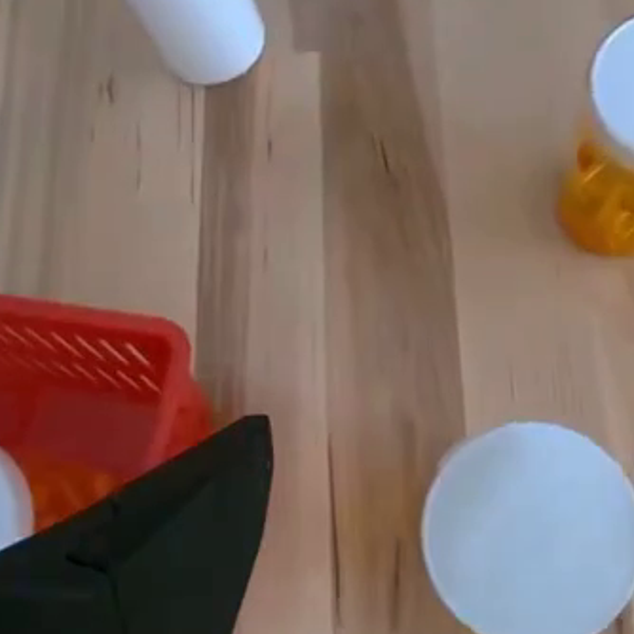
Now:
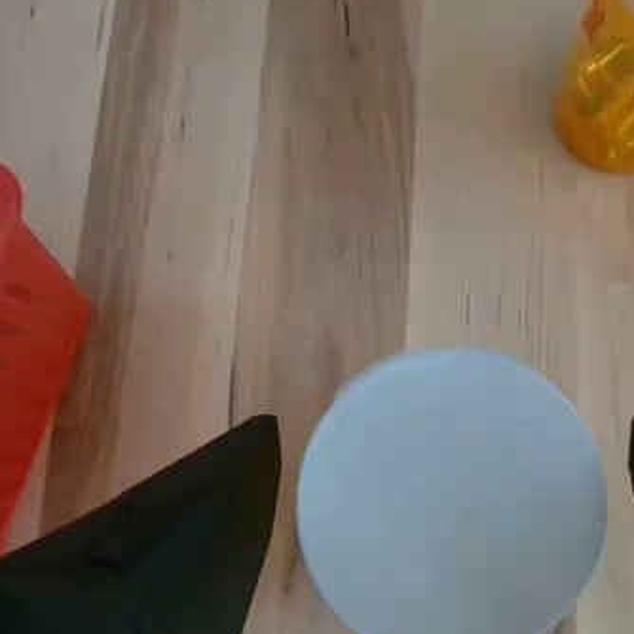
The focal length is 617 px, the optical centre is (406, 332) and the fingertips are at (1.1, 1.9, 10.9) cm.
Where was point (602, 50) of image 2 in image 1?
[588, 167]
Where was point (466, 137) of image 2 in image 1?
[492, 240]
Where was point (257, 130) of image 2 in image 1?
[324, 252]
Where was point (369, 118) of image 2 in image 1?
[412, 234]
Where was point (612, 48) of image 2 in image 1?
[595, 166]
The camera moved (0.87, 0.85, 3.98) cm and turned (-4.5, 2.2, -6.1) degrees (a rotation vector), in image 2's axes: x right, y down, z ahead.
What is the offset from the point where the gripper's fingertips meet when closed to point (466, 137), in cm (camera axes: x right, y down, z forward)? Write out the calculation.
Same point in image 1: (492, 240)
Lens distortion: small
Corrected for the turn = (492, 240) rotated by (4.5, -2.2, 6.1) degrees = (481, 199)
Parallax in y = 199 − 137 = 62 px
Pixels from centre = 199 − 332 = -133 px
Depth = (focal length × move down − pixels from centre × move ahead) ÷ parallax = (617 × 0.85 − (-133) × 3.98) ÷ 62 = (524.45 − (-529.34)) ÷ 62 = 1053.79 ÷ 62 = 17.0 cm
Right of the camera = (x − centre x) × depth ÷ focal length = (466 − 406) × 17.0 ÷ 617 = 1.7 cm
Down from the camera = (y − centre y) × depth ÷ focal length = (137 − 332) × 17.0 ÷ 617 = -5.4 cm
From the fingertips = (right, down, depth) − fingertips = (1.7, -5.4, 17.0) − (1.1, 1.9, 10.9) = (0.6, -7.3, 6.1) cm
Between the fingers? no
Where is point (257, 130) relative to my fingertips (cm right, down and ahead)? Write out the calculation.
Same point in image 1: (324, 252)
Lens distortion: small
Corrected for the turn = (324, 252) rotated by (4.5, -2.2, 6.1) degrees = (310, 192)
Parallax in y = 192 − 130 = 62 px
Pixels from centre = 192 − 332 = -140 px
Depth = (focal length × move down − pixels from centre × move ahead) ÷ parallax = (617 × 0.85 − (-140) × 3.98) ÷ 62 = (524.45 − (-557.2)) ÷ 62 = 1081.65 ÷ 62 = 17.4 cm
Right of the camera = (x − centre x) × depth ÷ focal length = (257 − 406) × 17.4 ÷ 617 = -4.2 cm
Down from the camera = (y − centre y) × depth ÷ focal length = (130 − 332) × 17.4 ÷ 617 = -5.7 cm
From the fingertips = (right, down, depth) − fingertips = (-4.2, -5.7, 17.4) − (1.1, 1.9, 10.9) = (-5.3, -7.6, 6.5) cm
Between the fingers? no
